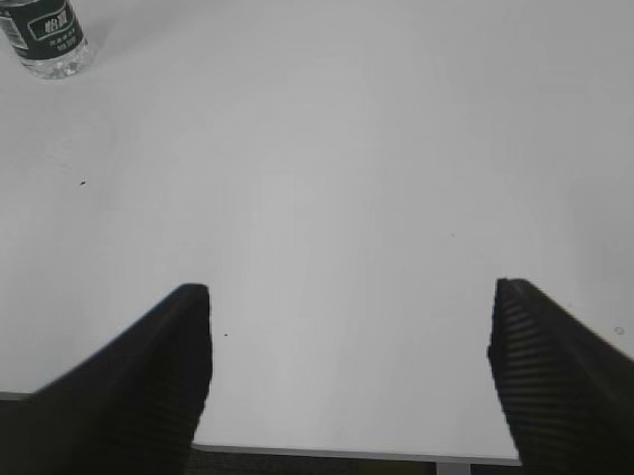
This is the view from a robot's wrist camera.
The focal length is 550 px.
* **lateral move to align with the bottle (inches; use signs: + is right):** -9.6
* **remaining end effector advance to the bottle (inches):** 14.5
